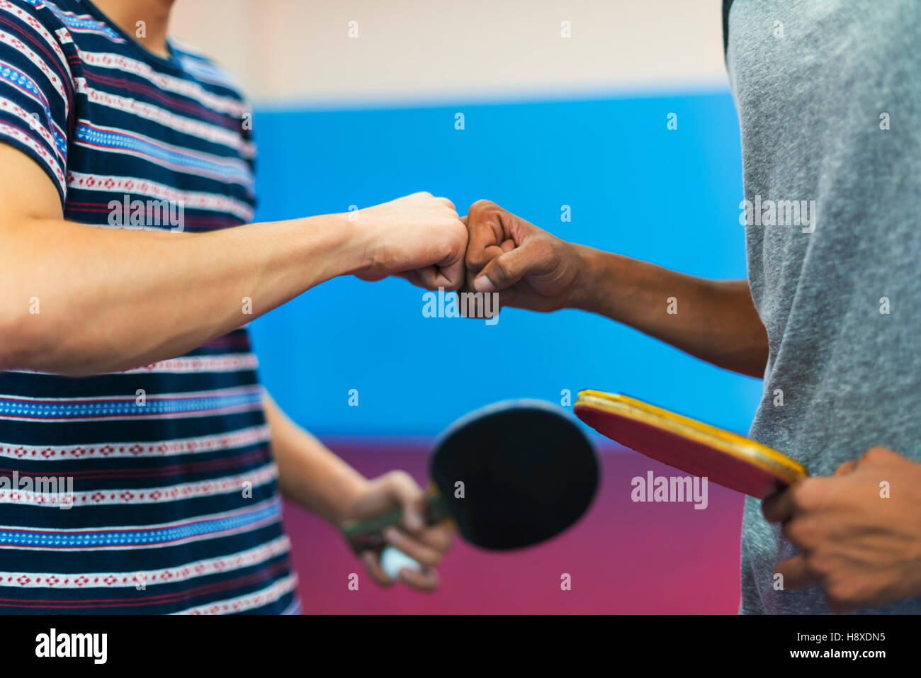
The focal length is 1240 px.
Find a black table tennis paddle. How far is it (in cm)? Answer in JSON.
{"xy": [503, 477], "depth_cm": 114.3}
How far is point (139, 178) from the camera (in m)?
0.905
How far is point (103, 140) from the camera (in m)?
0.877
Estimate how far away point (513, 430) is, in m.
1.148
